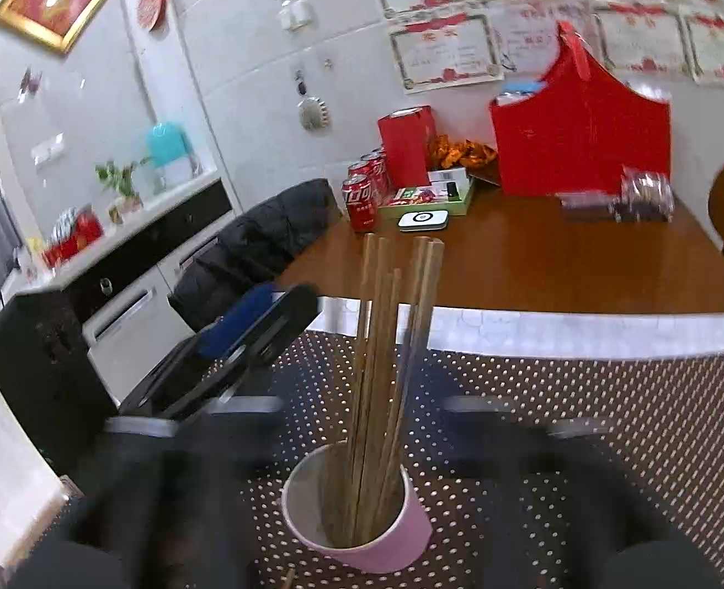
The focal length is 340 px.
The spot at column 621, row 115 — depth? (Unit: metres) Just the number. 0.44
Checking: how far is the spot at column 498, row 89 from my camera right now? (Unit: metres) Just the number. 0.69
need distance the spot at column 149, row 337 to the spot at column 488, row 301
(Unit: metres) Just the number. 1.12
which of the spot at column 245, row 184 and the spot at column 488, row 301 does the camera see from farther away spot at column 245, row 184
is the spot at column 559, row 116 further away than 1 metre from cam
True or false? False
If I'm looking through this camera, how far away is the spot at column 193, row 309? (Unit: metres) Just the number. 0.62
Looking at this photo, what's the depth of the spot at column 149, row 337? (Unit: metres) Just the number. 1.05
